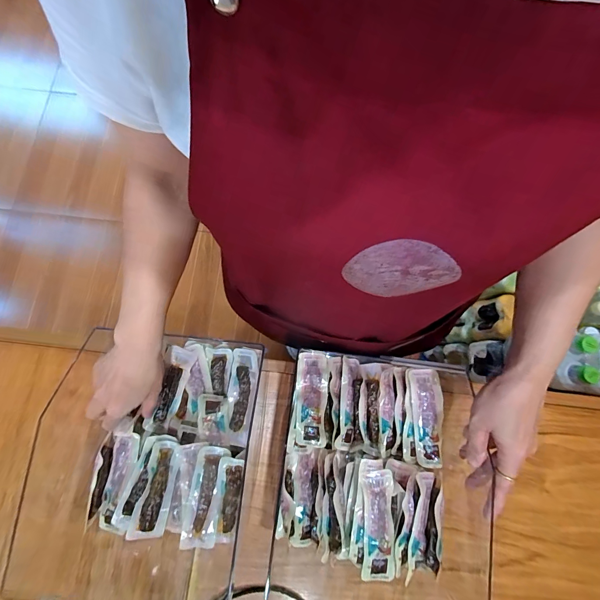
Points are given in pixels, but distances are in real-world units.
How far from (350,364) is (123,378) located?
289mm

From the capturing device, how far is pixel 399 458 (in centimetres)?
44.1

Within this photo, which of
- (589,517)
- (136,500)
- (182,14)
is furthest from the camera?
(589,517)

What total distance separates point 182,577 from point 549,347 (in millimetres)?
527

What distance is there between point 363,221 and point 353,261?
1.23 inches

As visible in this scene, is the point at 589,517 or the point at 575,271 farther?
the point at 589,517

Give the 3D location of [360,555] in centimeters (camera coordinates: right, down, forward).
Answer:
(7.0, 29.7, 37.4)

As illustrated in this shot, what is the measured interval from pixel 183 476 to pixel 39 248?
4.378 feet

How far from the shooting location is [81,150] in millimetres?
1409

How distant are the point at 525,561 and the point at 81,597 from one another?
2.008 feet

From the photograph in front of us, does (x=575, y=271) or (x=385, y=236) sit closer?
(x=385, y=236)

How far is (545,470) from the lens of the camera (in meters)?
0.476

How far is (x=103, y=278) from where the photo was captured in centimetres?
127.3

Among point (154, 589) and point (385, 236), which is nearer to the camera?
point (385, 236)

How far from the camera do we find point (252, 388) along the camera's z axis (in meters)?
0.424

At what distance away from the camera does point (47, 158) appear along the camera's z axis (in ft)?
4.534

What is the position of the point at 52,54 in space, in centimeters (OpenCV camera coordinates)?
(-122.2, -121.3, 159.3)

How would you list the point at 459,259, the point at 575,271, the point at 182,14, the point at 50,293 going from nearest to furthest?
1. the point at 182,14
2. the point at 459,259
3. the point at 575,271
4. the point at 50,293

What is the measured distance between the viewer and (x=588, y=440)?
1.604ft

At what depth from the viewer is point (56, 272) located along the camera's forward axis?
126.9cm

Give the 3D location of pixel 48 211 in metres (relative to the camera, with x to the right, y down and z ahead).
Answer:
(-1.036, -0.364, 1.327)

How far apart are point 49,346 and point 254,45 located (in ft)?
1.795

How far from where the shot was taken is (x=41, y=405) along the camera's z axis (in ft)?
1.579
